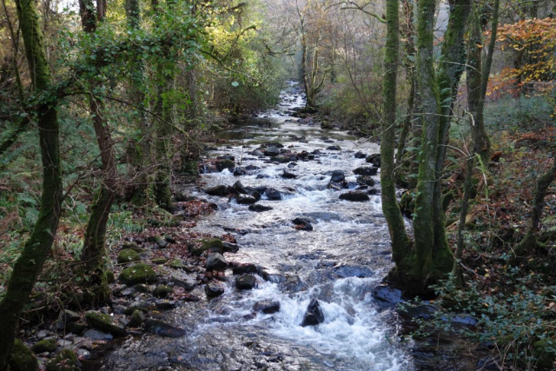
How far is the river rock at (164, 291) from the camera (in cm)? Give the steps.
Edge pixels: (153, 289), (172, 292)
True size ≈ 36.9 cm
Size in pixels = √((172 − 153)² + (292 − 289)²) = 19 px
Focal length ≈ 390 px
Distance = focal length × true size ÷ size in pixels = 390 × 36.9 ÷ 19 = 757.4 cm
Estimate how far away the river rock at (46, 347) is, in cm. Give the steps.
Edge pixels: (31, 347), (57, 344)
True size ≈ 35.4 cm
Size in pixels = √((57 − 31)² + (347 − 344)²) = 26 px
Distance = focal length × true size ÷ size in pixels = 390 × 35.4 ÷ 26 = 531.0 cm
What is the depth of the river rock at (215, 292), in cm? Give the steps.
Edge pixels: (204, 291), (224, 291)
True size ≈ 38.6 cm
Size in pixels = 224 − 204 = 20 px
Distance = focal length × true size ÷ size in pixels = 390 × 38.6 ÷ 20 = 752.7 cm
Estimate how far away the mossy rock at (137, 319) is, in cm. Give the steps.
Edge pixels: (136, 309), (136, 327)
True size ≈ 29.2 cm
Size in pixels = 327 − 309 = 18 px
Distance = focal length × true size ÷ size in pixels = 390 × 29.2 ÷ 18 = 632.7 cm
